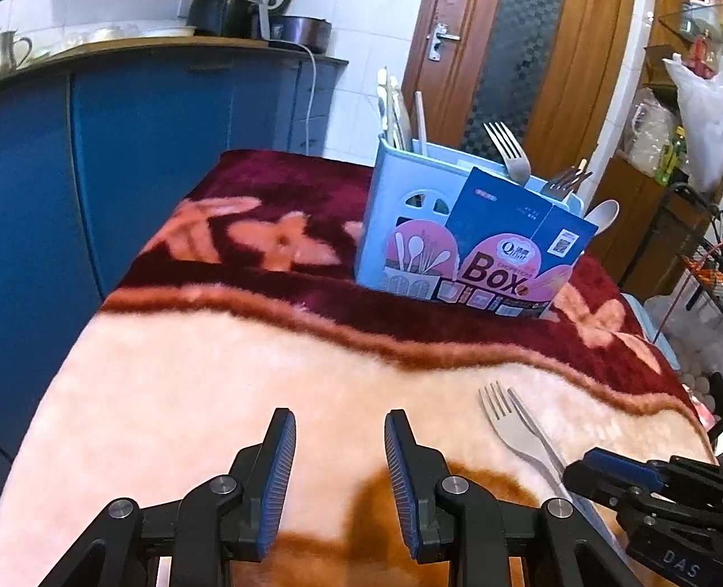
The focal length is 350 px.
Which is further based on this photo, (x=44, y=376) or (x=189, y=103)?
(x=189, y=103)

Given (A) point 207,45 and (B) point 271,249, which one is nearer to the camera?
(B) point 271,249

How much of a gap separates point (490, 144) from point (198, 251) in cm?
138.9

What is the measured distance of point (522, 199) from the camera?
0.688 ft

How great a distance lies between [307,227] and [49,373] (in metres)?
0.596

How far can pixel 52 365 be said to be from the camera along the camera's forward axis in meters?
0.461

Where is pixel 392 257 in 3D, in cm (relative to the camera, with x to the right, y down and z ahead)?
(2.3, -2.6, 25.5)

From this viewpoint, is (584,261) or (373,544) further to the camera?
(584,261)

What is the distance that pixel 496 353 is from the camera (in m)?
0.238

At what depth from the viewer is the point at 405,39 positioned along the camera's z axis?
1178 millimetres

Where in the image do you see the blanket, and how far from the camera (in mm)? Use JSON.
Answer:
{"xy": [213, 372], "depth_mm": 178}

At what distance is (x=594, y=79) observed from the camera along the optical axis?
3.307 feet

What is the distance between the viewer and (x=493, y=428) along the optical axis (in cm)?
18.5

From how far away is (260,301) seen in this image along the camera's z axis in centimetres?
23.0

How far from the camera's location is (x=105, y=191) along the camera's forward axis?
0.497 m

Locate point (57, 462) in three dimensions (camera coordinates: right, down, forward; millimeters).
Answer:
(-150, 80, 107)

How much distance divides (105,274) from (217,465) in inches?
24.95

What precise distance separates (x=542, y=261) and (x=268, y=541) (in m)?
0.252
